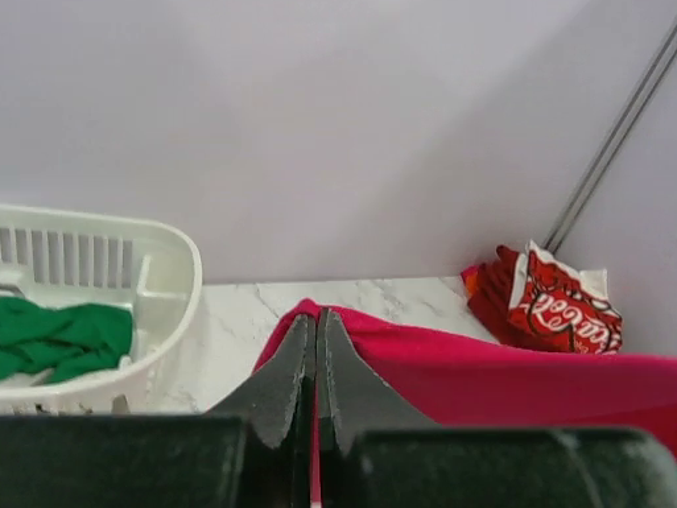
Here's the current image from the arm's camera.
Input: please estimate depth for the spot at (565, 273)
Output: The distance from the camera to the spot at (565, 273) is 1.056 m.
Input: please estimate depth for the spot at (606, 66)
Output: The distance from the camera to the spot at (606, 66) is 0.930 m.
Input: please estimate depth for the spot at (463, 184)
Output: The distance from the camera to the spot at (463, 184) is 1.003 m.
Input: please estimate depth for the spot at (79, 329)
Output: The distance from the camera to the spot at (79, 329) is 0.683 m.
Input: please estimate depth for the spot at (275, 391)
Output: The distance from the camera to the spot at (275, 391) is 0.086 m.
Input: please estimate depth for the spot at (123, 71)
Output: The distance from the camera to the spot at (123, 71) is 0.679 m.
